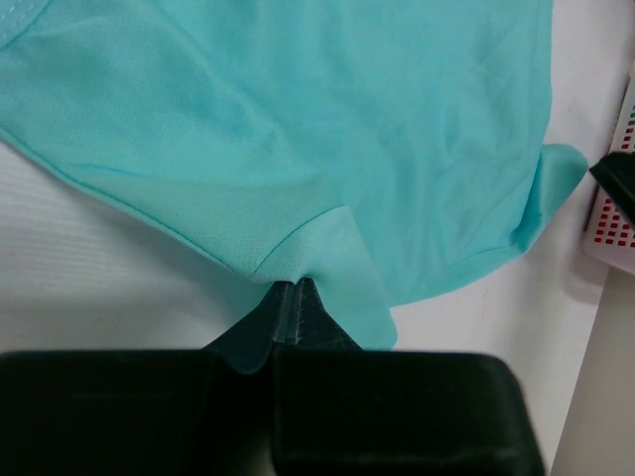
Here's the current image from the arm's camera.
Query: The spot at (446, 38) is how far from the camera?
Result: about 259 millimetres
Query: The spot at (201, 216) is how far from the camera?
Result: about 172 millimetres
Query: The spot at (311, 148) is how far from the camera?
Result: about 213 millimetres
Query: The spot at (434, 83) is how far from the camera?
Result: about 260 millimetres
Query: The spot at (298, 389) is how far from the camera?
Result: about 33 millimetres
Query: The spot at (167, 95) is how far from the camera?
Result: about 164 millimetres
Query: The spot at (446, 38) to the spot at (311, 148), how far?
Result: about 133 millimetres
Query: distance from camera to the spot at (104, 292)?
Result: about 166 millimetres
